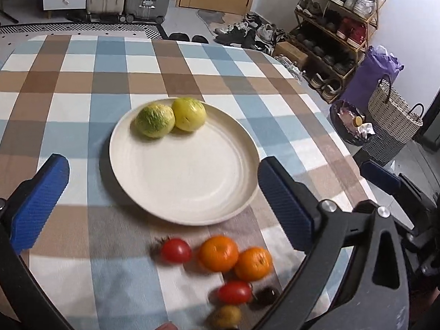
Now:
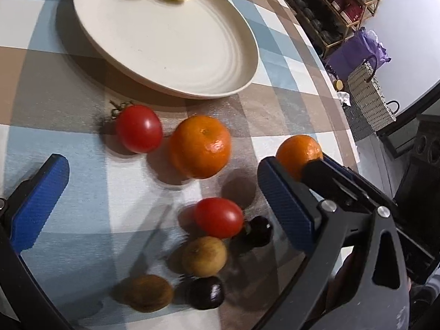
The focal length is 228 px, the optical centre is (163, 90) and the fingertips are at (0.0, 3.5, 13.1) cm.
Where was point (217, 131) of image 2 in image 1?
[225, 246]
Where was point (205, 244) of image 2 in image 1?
[224, 310]
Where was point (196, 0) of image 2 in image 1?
[205, 124]
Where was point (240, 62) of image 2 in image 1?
[247, 172]
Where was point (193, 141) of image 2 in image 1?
[210, 255]
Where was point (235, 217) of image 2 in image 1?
[245, 292]
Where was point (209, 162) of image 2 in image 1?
[221, 264]
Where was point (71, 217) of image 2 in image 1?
[141, 306]
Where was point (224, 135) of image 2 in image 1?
[231, 247]
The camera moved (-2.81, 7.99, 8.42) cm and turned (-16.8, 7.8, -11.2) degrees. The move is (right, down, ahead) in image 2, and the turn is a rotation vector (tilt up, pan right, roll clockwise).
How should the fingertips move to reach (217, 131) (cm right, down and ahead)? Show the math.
Same point in image 1: (225, 246)
Lens distortion: too large to triangulate
Estimated depth ≈ 15.4 cm
Right of the camera ≈ 3.8 cm
Down from the camera ≈ 2.9 cm
Offset = (right, down, depth) − fingertips = (3.8, 2.9, 15.4) − (0.0, 3.5, 13.1) = (3.8, -0.6, 2.3) cm
Between the fingers? no
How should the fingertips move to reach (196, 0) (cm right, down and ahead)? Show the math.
Same point in image 1: (205, 124)
Lens distortion: too large to triangulate
Estimated depth ≈ 30.3 cm
Right of the camera ≈ 4.7 cm
Down from the camera ≈ -12.8 cm
Offset = (right, down, depth) − fingertips = (4.7, -12.8, 30.3) − (0.0, 3.5, 13.1) = (4.7, -16.3, 17.2) cm
Between the fingers? no
